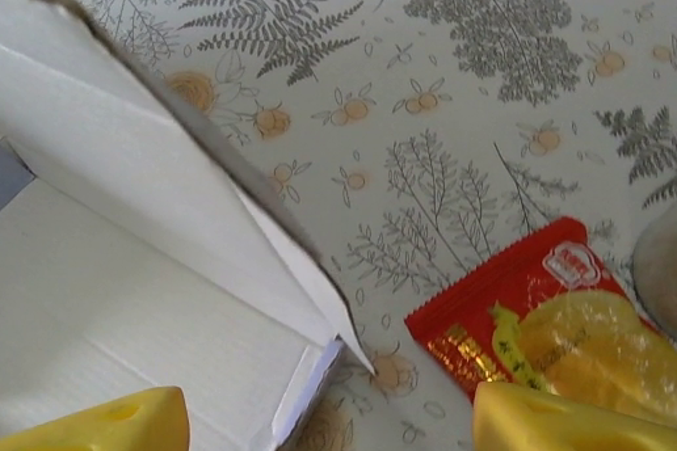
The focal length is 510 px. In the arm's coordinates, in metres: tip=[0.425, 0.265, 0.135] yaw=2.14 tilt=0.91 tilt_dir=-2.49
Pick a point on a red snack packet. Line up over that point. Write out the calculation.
Red snack packet: pixel (563, 340)
Where the gripper would land: (359, 444)
Error right in the picture ≈ 0.079 m
Error up in the picture ≈ 0.033 m
Picture right, in the arm's axes = (cos(yaw), sin(yaw)) = (cos(2.14), sin(2.14)) = (-0.539, 0.842)
Picture up, in the arm's axes = (-sin(yaw), cos(yaw)) = (-0.842, -0.539)
Move = error right · picture right + error up · picture up = 0.079 · (-0.539, 0.842) + 0.033 · (-0.842, -0.539) = (-0.070, 0.049) m
Target = tip + move = (0.425, 0.265) + (-0.070, 0.049) = (0.355, 0.314) m
Length of the move = √((-0.070)² + 0.049²) = 0.085 m
Lined up before moving (within 0.02 m)? 0.085 ≥ 0.02, so no
